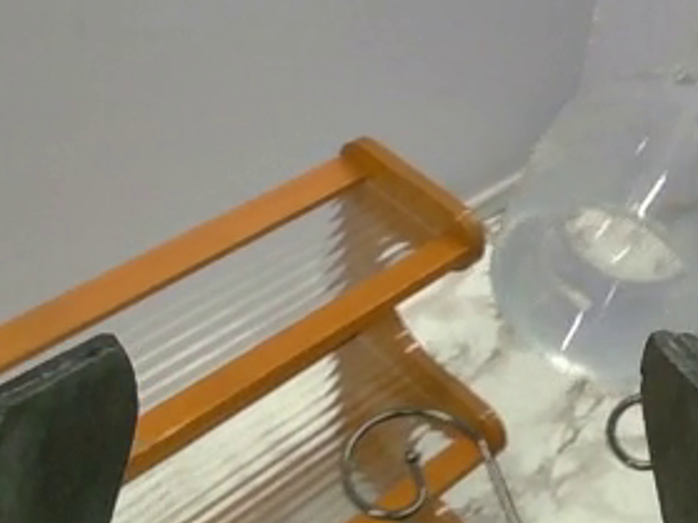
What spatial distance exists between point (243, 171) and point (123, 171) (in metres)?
0.108

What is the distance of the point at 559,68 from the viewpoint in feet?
3.258

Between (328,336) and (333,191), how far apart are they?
10.3 centimetres

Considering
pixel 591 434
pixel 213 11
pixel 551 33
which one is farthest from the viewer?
pixel 551 33

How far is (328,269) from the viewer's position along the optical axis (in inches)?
21.32

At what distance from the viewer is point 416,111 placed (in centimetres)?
87.8

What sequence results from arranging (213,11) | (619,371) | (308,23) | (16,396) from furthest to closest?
(308,23) → (213,11) → (619,371) → (16,396)

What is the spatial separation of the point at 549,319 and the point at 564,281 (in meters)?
0.011

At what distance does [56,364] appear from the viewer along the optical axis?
5.16 inches

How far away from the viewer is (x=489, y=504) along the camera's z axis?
2.456 ft

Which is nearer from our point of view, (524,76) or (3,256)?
(3,256)

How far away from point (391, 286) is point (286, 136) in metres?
0.313

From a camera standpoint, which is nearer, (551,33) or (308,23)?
(308,23)

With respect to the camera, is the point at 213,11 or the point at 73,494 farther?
the point at 213,11

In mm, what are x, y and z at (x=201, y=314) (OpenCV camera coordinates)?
(-74, 26, 509)

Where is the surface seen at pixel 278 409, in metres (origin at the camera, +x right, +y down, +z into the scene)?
(-0.055, 0.118, 0.802)

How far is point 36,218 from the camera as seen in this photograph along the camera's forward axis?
2.220 feet

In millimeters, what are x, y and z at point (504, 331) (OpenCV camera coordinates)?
(140, 63, 876)

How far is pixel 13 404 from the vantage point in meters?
0.114

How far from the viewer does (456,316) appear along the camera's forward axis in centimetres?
88.7

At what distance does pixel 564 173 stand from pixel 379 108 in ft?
1.945

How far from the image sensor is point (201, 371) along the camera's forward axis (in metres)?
0.496

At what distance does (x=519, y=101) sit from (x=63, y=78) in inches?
19.57
